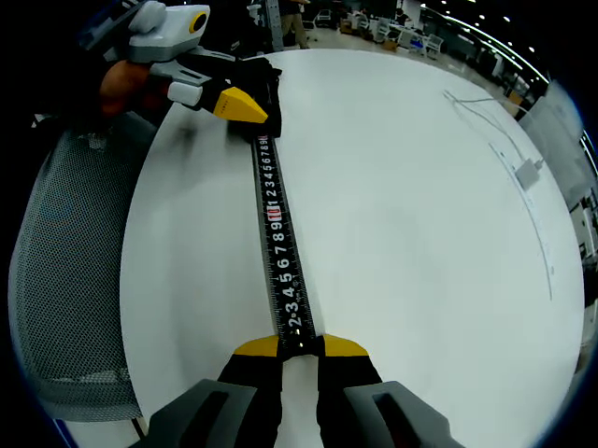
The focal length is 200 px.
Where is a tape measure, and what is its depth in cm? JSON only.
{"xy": [290, 302], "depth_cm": 11.1}
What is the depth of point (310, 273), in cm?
13.9
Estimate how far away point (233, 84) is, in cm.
15.0
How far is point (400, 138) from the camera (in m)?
0.188
